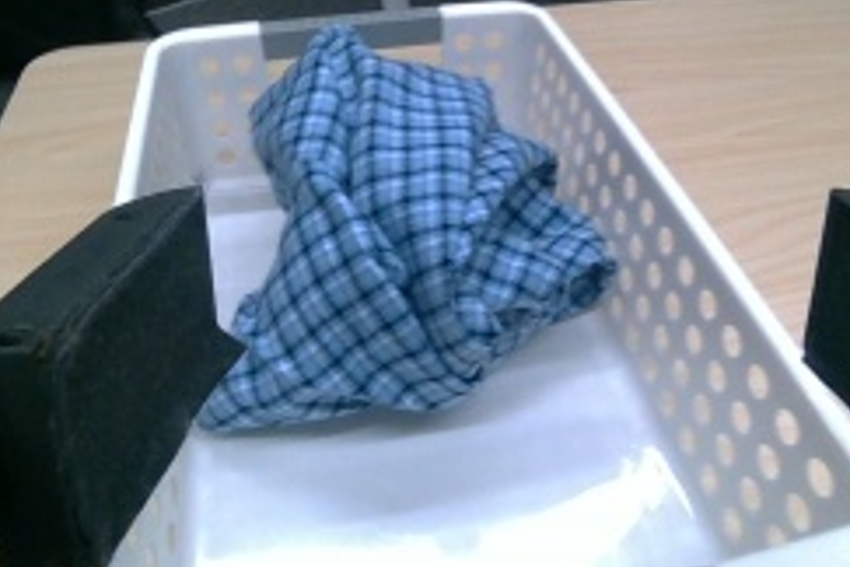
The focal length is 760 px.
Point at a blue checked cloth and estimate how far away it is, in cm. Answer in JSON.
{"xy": [407, 236], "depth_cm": 21.5}
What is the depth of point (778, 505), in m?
0.19
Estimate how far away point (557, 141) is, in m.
0.32
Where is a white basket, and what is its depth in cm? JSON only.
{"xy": [718, 351], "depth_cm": 21.4}
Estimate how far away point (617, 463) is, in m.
0.24
